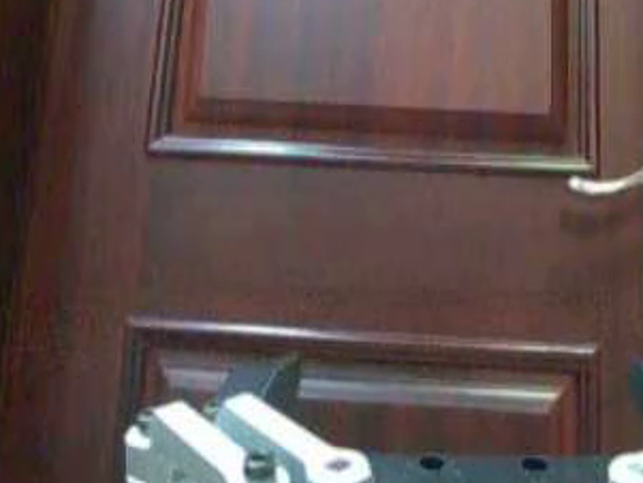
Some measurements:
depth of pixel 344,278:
65.3 centimeters
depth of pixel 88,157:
70.9 centimeters
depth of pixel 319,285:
65.6 centimeters
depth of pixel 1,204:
67.1 centimeters
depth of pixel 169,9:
71.6 centimeters
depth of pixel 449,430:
62.3 centimeters
